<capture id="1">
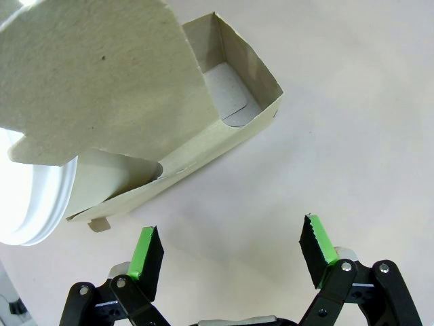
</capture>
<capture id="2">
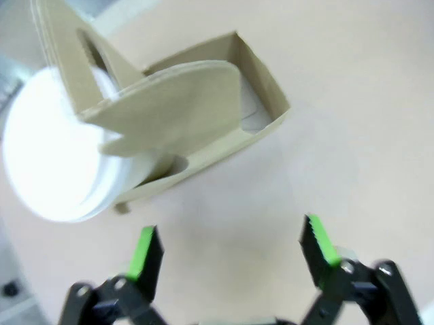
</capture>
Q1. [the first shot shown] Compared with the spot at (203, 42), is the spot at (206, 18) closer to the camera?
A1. Yes.

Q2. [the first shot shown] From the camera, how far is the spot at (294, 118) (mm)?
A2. Roughly 234 mm.

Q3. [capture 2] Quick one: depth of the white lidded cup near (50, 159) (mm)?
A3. Roughly 111 mm.

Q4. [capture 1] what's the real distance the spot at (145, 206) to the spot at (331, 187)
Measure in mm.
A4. Roughly 191 mm.

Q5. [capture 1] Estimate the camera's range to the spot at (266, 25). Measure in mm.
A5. Roughly 245 mm.

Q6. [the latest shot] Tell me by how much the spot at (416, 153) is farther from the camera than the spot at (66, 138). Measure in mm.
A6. Roughly 137 mm.

